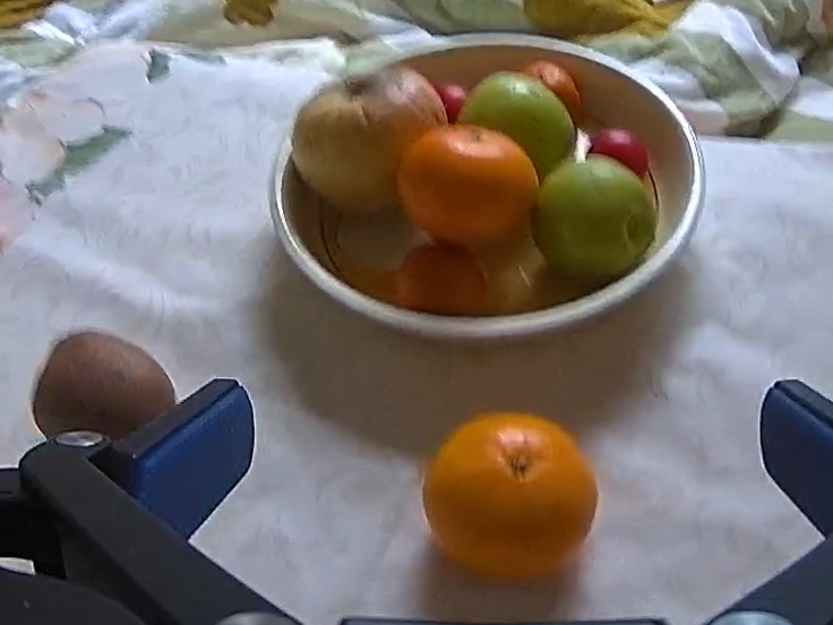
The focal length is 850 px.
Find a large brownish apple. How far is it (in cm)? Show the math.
Position in the image: (353, 129)
Edge pixels: (322, 197), (404, 67)
Span in the image = sqrt((404 - 322)^2 + (197 - 67)^2) = 154 px
Real span ≈ 6.8 cm
Depth = focal length * real span / span in the image = 850 * 6.8 / 154 = 37.5 cm
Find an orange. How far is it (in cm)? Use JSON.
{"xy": [511, 487], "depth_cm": 25.2}
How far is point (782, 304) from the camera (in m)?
0.354
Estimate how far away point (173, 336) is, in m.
0.350
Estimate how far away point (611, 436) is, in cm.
31.1
